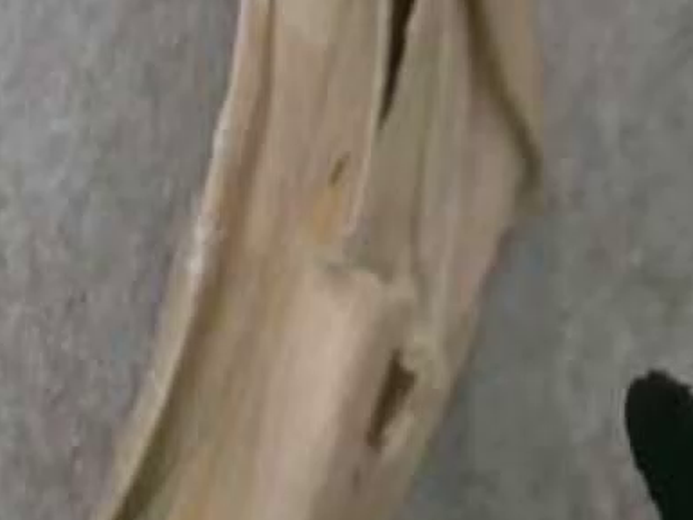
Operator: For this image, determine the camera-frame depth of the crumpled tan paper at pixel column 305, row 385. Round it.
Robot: 11 centimetres from the camera.
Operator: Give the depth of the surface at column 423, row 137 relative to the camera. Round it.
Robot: 13 centimetres or so.
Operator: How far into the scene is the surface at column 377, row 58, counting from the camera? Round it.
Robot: Estimated at 12 centimetres.
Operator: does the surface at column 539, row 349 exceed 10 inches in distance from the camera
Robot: No
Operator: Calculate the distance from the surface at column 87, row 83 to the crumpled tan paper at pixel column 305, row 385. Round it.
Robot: Around 10 centimetres, point to point.
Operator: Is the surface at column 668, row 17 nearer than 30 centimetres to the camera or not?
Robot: Yes
